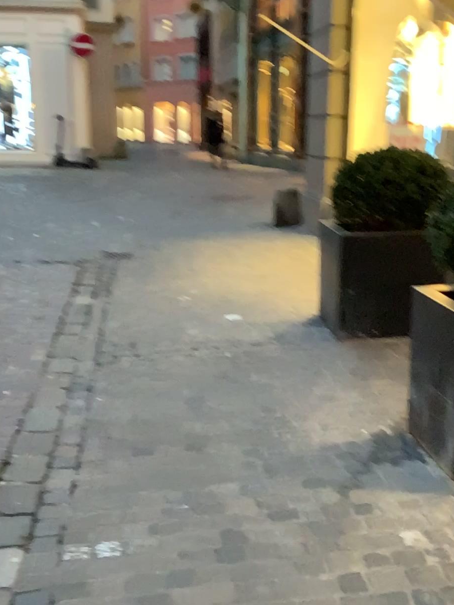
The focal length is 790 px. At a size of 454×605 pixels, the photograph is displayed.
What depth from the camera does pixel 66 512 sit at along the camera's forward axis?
2592 millimetres

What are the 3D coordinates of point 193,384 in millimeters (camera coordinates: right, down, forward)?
(-159, 394, 3763)

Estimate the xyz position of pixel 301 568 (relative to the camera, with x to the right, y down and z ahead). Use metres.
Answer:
(0.21, 0.76, 2.21)

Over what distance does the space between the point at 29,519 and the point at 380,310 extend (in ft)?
8.19

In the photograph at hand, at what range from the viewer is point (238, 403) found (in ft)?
11.5

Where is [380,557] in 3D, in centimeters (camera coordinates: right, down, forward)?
(45, 74, 226)

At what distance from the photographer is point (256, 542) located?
237cm

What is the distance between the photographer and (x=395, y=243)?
14.1 feet

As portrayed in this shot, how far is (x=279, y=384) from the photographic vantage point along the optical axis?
3.73m

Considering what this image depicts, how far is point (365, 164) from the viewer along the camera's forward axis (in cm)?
443

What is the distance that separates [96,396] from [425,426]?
150 centimetres

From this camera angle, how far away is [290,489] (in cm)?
270

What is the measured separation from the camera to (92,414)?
3.42m

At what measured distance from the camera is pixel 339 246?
436cm
